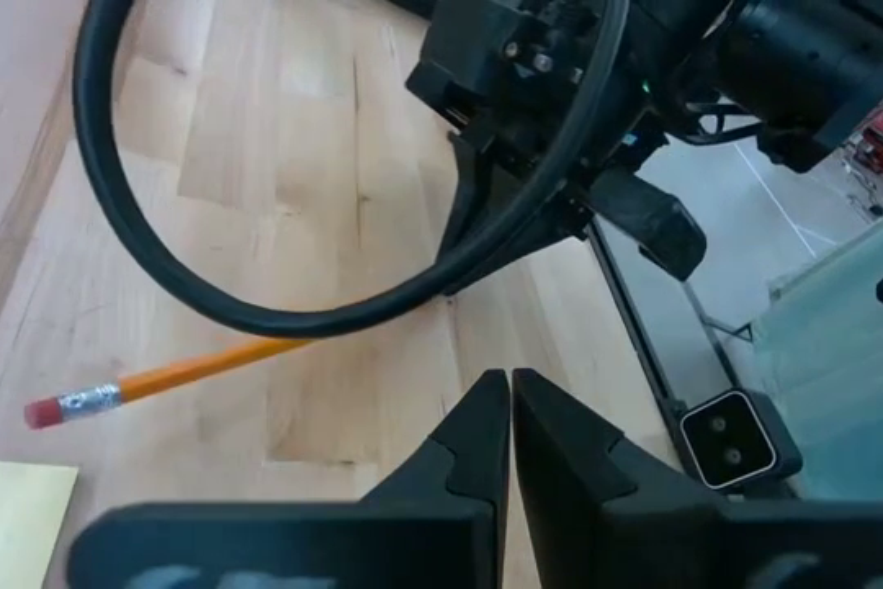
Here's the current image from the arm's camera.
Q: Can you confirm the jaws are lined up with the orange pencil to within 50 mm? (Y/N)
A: N
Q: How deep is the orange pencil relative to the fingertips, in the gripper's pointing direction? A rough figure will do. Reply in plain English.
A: Around 52 mm to go.
